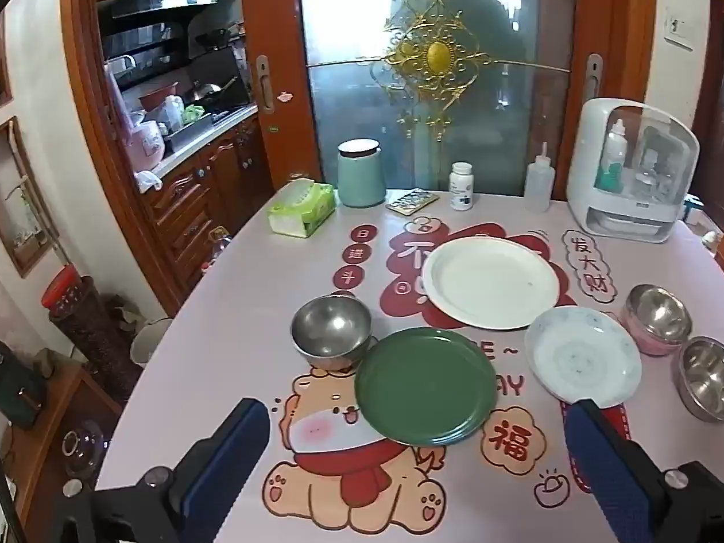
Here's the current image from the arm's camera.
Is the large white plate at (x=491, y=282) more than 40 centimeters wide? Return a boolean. false
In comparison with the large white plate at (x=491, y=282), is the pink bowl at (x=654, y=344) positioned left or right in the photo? right
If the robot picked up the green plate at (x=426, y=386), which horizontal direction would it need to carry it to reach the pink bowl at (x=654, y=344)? right
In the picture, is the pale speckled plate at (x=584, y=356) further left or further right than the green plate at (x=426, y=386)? right
